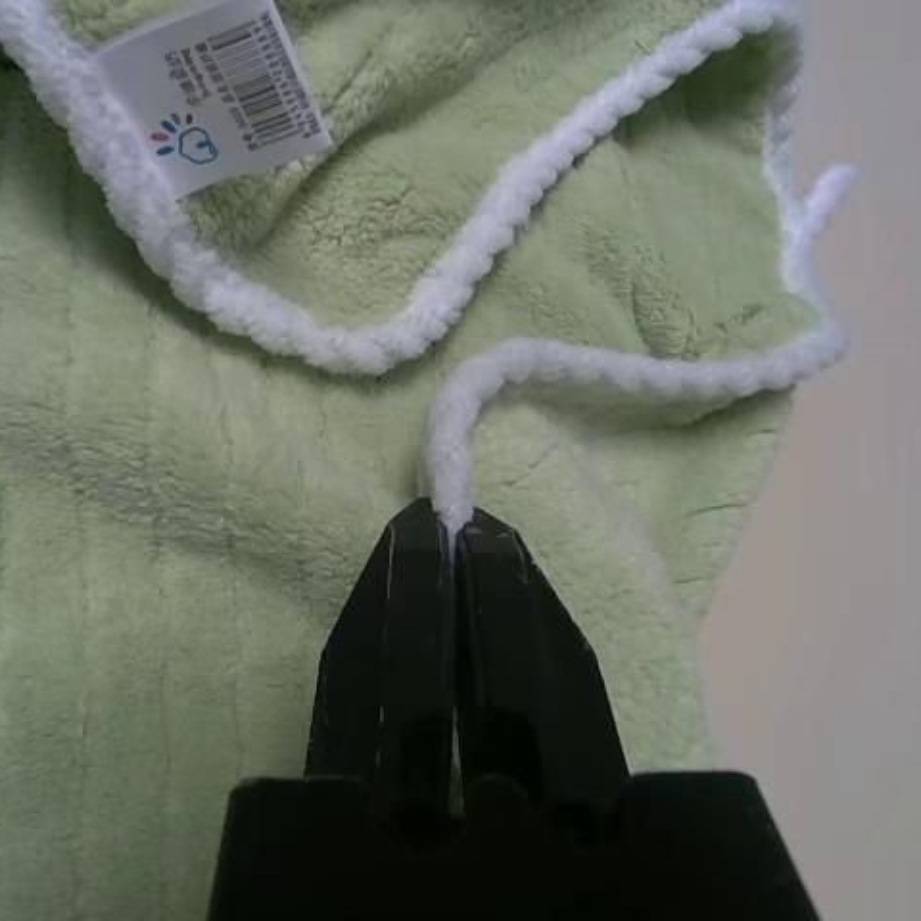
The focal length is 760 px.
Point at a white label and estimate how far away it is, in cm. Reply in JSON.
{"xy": [210, 85], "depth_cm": 10.7}
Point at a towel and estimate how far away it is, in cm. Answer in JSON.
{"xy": [150, 411], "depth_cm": 11.7}
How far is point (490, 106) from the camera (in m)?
0.163
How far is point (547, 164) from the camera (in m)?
0.161
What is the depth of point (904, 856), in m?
0.184
